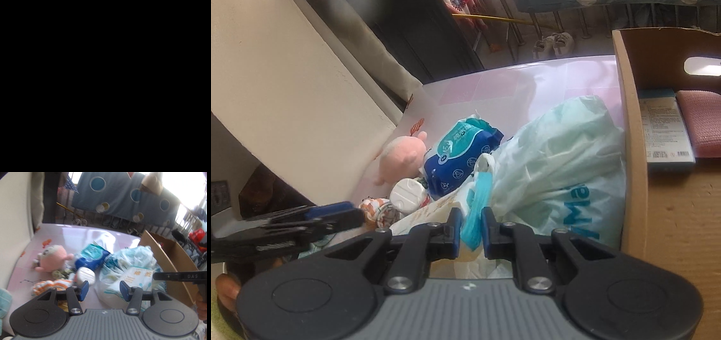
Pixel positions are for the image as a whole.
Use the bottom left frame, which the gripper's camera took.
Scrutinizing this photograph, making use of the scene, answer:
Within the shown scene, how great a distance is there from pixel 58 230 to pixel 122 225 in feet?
4.327

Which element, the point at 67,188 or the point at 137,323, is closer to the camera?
the point at 137,323

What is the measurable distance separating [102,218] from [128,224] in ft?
1.515

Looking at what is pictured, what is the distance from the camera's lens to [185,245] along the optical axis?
1348mm

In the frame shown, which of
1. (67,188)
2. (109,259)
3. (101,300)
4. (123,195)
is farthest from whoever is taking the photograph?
(123,195)

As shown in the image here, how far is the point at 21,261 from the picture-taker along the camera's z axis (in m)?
0.269

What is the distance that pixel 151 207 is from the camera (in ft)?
4.111

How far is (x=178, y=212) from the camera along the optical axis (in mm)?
1273

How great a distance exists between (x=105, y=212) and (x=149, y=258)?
126.9 centimetres

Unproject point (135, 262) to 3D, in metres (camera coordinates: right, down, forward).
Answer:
(0.090, 0.008, 0.272)

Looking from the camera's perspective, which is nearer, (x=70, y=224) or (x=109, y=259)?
(x=109, y=259)

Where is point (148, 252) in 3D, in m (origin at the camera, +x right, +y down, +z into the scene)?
(0.146, -0.024, 0.300)

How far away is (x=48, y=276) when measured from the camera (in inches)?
10.66

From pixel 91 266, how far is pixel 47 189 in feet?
1.921

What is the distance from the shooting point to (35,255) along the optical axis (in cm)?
31.0

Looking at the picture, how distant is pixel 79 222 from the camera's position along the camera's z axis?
4.235 ft

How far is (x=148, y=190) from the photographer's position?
2.592 feet

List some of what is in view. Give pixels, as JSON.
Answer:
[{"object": "tissue pack", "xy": [134, 279]}]
